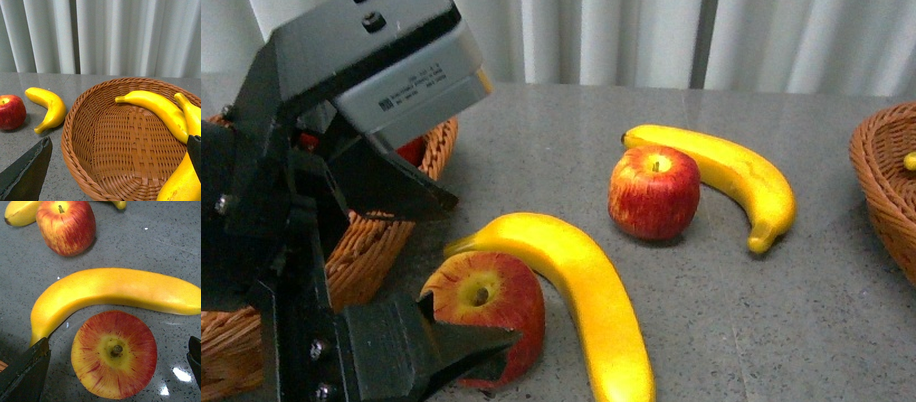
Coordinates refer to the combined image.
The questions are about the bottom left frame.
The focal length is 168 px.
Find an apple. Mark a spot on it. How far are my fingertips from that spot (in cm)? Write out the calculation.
Where the fingertips would meet: pixel (114, 339), depth ≈ 10.2 cm
Apple: pixel (114, 365), depth ≈ 11.5 cm
Ahead = object depth - fingertip depth = 11.5 - 10.2 = 1.3 cm
Right of the fingertips ≈ 0.1 cm
Down from the fingertips ≈ 2.1 cm
Total distance = √(ahead² + right² + down²) = √(1.3² + 0.1² + 2.1²) = 2.5 cm
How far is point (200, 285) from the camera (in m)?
0.18
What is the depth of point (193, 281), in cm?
18.8
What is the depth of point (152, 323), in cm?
18.0
